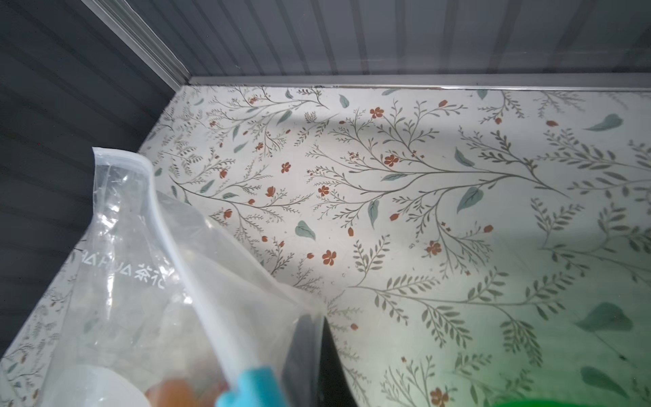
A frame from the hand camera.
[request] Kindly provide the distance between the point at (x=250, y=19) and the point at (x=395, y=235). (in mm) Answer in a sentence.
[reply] From the point at (x=250, y=19) to the point at (x=395, y=235) it is 391 mm.
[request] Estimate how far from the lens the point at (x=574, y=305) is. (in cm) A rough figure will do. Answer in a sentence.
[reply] The depth of the point at (x=574, y=305) is 18 cm.
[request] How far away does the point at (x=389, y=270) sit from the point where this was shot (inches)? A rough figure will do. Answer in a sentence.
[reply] The depth of the point at (x=389, y=270) is 9 in.
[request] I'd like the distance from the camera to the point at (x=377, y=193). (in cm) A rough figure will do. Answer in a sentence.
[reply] The point at (x=377, y=193) sits 27 cm from the camera.
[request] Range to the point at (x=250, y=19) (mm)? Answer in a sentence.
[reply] Measured from the camera, the point at (x=250, y=19) is 378 mm away.
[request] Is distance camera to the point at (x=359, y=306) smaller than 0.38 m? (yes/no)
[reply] Yes
